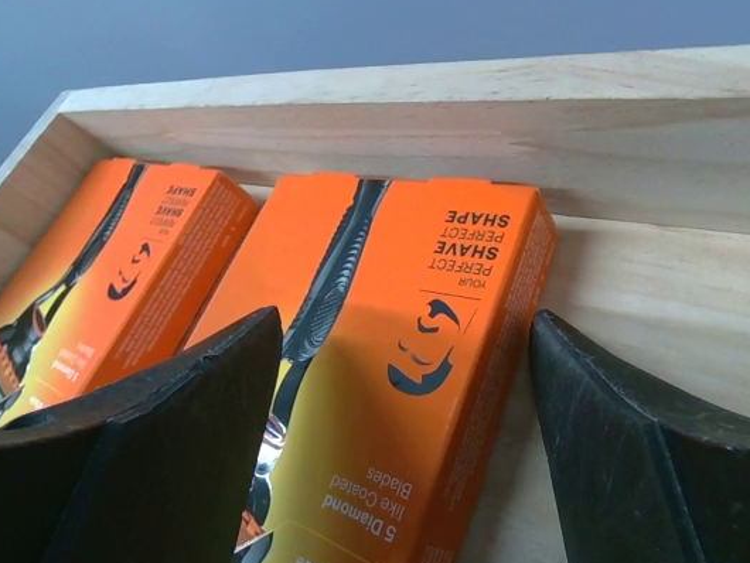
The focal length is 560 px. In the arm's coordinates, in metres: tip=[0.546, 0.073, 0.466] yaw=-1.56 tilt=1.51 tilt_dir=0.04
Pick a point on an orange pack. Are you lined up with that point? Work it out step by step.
Orange pack: pixel (382, 398)
Going straight down, the gripper lands at: (401, 322)
Offset right in the image ≈ -0.005 m
Offset up in the image ≈ -0.020 m
Image right, in the arm's axes = (cos(yaw), sin(yaw)) = (cos(-1.56), sin(-1.56)) = (0.011, -1.000)
Image up, in the arm's axes = (-sin(yaw), cos(yaw)) = (1.000, 0.011)
Move = offset right · image right + offset up · image up = -0.005 · (0.011, -1.000) + (-0.020) · (1.000, 0.011) = (-0.020, 0.005) m
Target = tip + move = (0.546, 0.073) + (-0.020, 0.005) = (0.526, 0.078) m
Length of the move = √((-0.020)² + 0.005²) = 0.021 m
Lined up (within 0.02 m)? 0.021 ≥ 0.02, so no
